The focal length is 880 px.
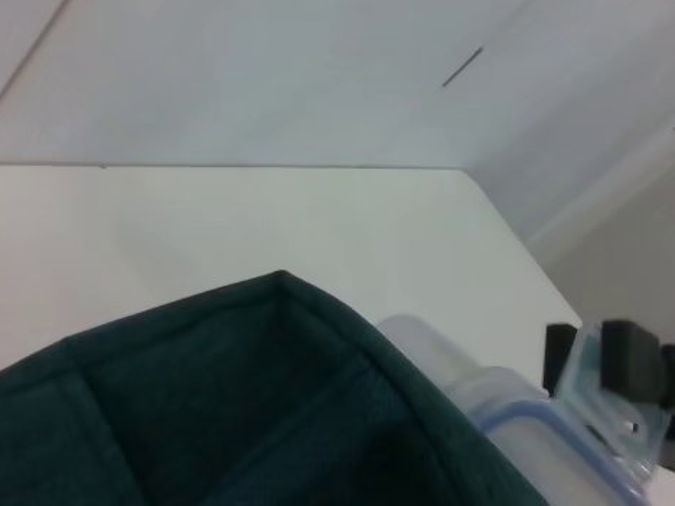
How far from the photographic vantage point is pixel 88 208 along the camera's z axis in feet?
1.63

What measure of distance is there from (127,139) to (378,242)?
258 millimetres

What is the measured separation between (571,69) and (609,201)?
0.73m

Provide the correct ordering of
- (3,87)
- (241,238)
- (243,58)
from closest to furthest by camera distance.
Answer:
1. (3,87)
2. (243,58)
3. (241,238)

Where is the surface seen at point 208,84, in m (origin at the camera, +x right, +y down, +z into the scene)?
(-0.075, -0.098, 0.507)

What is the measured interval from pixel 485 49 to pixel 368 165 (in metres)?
0.15

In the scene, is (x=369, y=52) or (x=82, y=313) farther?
(x=369, y=52)

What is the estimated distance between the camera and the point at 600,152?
3.884ft

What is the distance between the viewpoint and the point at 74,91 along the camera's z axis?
0.44 metres

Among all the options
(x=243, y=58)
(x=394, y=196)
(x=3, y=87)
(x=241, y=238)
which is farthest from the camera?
(x=394, y=196)

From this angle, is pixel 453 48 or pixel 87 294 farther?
pixel 453 48

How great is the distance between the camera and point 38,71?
1.362 ft

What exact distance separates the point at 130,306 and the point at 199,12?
16.0 cm

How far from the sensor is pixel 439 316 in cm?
70.4

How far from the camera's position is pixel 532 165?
105.9 centimetres

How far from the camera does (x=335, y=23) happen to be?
1.715 feet

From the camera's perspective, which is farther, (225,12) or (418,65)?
(418,65)

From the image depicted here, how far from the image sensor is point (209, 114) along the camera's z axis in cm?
53.9

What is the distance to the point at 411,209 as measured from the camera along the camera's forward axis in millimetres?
790

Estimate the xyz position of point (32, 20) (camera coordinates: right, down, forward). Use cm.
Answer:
(-13.4, -10.2, 38.3)

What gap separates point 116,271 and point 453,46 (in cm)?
30.9

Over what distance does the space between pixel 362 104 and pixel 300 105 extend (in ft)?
0.23

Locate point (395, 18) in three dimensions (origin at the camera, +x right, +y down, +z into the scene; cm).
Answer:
(3.7, -15.0, 55.7)
